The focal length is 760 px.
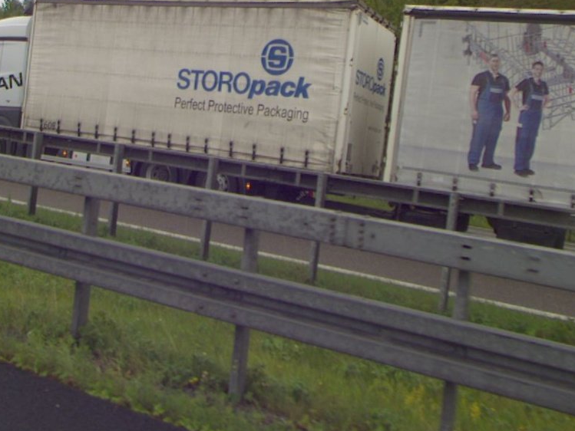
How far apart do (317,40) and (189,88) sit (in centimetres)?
284

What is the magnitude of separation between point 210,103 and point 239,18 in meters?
1.70

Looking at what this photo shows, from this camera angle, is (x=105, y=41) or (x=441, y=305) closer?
(x=441, y=305)

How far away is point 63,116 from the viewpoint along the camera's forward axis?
1640 centimetres

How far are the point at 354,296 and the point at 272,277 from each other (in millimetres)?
855

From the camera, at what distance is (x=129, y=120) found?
51.6 feet

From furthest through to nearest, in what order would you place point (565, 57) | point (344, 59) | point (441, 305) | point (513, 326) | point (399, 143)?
point (399, 143) → point (344, 59) → point (565, 57) → point (441, 305) → point (513, 326)

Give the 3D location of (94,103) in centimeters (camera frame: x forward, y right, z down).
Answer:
(1609, -424, -236)

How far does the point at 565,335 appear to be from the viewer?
7211mm

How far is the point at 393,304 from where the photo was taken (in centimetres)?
766

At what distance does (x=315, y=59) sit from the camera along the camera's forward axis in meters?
14.1

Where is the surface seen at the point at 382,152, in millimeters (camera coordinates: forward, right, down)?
(14273, 1712, -1141)

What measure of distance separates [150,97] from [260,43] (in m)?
2.68

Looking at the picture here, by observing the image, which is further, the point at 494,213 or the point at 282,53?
the point at 282,53

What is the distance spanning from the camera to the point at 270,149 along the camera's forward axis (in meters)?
14.5

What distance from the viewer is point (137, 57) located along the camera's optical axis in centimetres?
1565

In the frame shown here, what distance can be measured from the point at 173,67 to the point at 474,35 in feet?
19.4

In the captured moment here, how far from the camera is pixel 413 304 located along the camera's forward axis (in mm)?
7624

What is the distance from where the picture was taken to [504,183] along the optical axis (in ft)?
42.6

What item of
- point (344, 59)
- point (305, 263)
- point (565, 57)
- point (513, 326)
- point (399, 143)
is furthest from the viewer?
point (399, 143)

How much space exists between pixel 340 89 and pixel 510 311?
6811mm

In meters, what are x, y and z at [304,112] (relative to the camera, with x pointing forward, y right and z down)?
(14.20, 0.29, -1.86)
